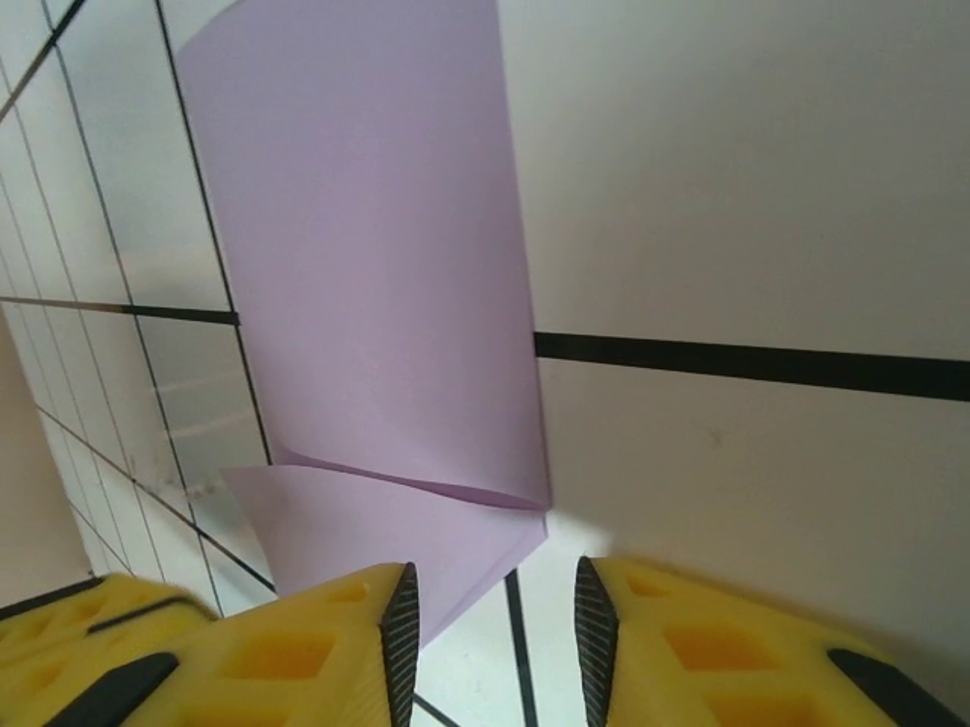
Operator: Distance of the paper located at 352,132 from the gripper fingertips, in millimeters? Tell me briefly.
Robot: Something like 84 mm.
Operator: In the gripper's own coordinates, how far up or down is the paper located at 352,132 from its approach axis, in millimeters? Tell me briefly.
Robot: The gripper should go 63 mm up.
